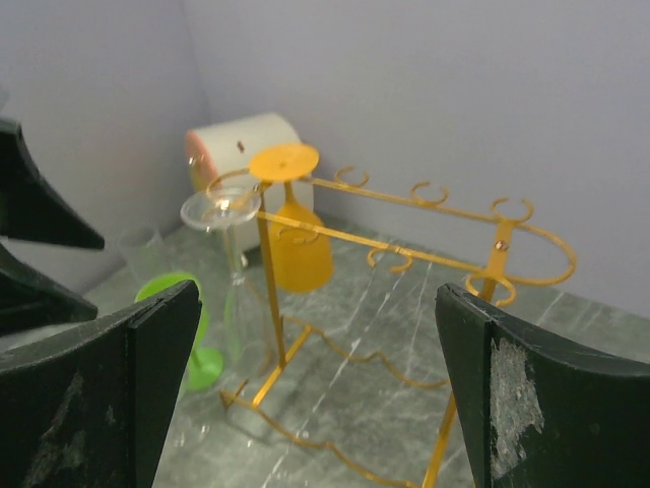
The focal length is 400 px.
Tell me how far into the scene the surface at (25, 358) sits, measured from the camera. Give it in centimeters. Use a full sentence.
From where the picture was taken, the surface at (25, 358) is about 8 centimetres away.

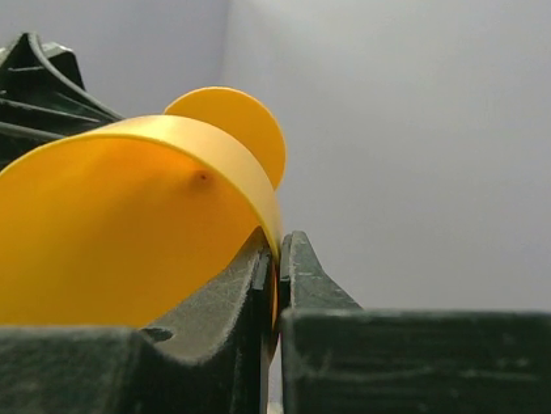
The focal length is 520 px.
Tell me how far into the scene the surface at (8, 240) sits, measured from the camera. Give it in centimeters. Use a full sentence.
From where the picture was taken, the surface at (8, 240) is about 15 centimetres away.

